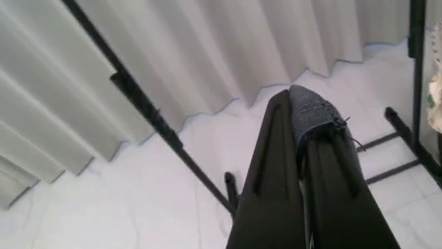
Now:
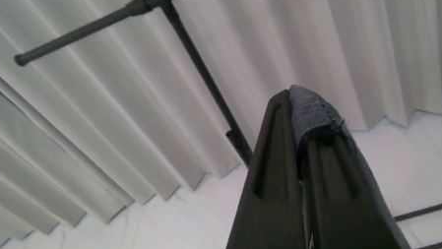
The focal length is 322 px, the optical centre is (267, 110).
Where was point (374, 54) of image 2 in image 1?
[291, 0]
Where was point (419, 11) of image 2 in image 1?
out of view
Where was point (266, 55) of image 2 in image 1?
[174, 2]
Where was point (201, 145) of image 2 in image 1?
[112, 110]
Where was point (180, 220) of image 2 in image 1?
[95, 195]
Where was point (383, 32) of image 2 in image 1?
out of view
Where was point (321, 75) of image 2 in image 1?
[238, 25]
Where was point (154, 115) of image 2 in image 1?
[48, 79]
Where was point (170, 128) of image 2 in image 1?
[72, 93]
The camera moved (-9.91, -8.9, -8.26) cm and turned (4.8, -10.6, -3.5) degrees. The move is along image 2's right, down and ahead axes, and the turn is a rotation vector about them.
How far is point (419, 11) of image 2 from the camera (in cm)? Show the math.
In image 1: out of view, so can't triangulate
Depth by eye ≈ 129.5 cm
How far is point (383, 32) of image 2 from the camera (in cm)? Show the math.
In image 1: out of view, so can't triangulate
Depth by eye ≈ 134.1 cm
